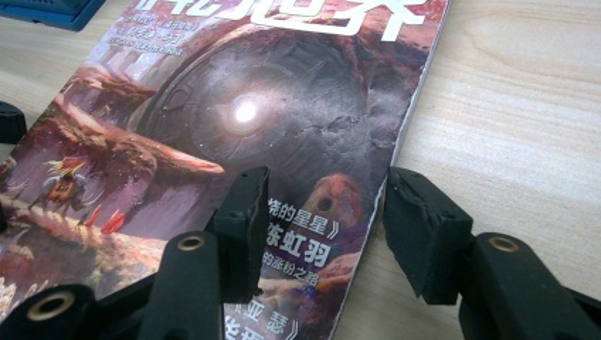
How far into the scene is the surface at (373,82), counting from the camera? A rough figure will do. 106 millimetres
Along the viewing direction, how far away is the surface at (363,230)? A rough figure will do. 85 millimetres
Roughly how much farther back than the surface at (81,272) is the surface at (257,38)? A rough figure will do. 26 millimetres
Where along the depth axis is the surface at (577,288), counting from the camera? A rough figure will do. 91 millimetres
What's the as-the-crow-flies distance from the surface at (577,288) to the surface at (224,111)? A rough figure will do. 132 millimetres
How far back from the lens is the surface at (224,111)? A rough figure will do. 124 millimetres
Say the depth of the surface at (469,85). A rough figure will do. 126 millimetres
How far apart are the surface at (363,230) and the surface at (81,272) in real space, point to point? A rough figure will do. 111 millimetres
